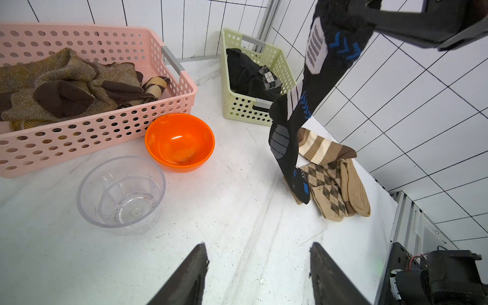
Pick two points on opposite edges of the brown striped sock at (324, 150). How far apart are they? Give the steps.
Real size ≈ 7.0 cm
Opposite edges: (318, 164), (329, 140)
Size in pixels = √((329 − 318)² + (164 − 140)²) = 26 px
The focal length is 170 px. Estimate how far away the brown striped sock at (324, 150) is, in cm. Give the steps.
Depth = focal length × real size / size in pixels = 170 × 7.0 / 26 = 45.8 cm
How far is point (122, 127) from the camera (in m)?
0.28
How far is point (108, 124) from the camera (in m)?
0.26
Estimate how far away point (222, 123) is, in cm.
42.2
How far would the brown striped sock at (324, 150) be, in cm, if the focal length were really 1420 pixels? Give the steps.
Depth = focal length × real size / size in pixels = 1420 × 7.0 / 26 = 382.3 cm
